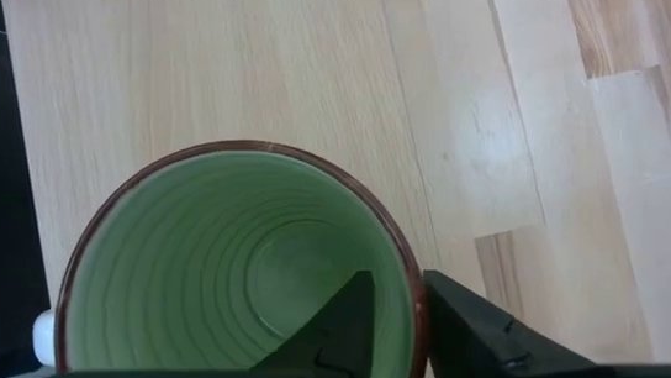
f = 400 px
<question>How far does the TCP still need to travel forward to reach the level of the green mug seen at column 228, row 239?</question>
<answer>3.4 centimetres.</answer>
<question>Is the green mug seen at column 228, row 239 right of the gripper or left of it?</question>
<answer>Left.</answer>
